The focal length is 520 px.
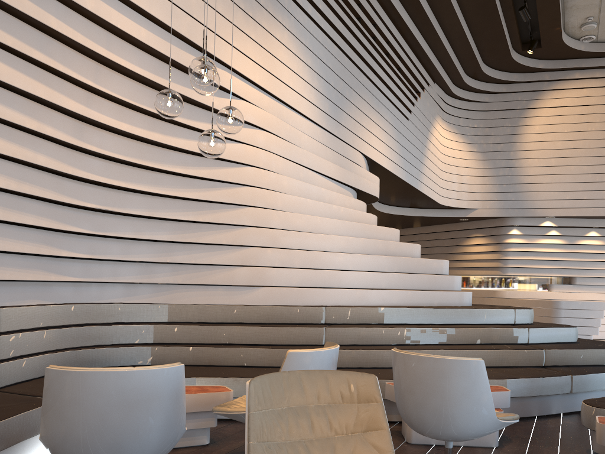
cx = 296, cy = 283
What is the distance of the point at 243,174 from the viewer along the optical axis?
182 inches

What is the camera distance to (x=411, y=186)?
9.22 m

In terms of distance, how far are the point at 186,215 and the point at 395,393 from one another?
240 centimetres

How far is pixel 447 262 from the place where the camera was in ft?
19.9

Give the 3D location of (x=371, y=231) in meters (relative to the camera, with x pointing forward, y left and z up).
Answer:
(5.83, -0.85, 0.58)

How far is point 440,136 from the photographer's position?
10895mm

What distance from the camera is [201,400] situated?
3.46 m

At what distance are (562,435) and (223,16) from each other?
168 inches

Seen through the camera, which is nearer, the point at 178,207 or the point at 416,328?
the point at 178,207

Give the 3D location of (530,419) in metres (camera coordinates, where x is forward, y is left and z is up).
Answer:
(4.50, -2.03, -1.18)

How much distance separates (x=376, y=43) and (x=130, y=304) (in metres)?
5.29

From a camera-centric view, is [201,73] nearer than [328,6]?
Yes

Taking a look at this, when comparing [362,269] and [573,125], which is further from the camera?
[573,125]

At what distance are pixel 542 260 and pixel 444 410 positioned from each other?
414 inches

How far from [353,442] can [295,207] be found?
339cm

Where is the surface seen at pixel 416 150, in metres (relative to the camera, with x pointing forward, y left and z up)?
(9.28, -2.13, 2.37)

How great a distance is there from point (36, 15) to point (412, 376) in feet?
9.34

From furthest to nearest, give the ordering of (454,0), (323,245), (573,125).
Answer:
1. (573,125)
2. (454,0)
3. (323,245)

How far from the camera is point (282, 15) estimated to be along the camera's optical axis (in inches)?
197

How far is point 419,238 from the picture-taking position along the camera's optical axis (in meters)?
13.9

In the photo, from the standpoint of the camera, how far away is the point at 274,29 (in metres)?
4.88

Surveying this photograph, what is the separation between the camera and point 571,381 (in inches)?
183

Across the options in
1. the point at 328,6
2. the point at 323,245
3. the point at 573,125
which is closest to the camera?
the point at 323,245
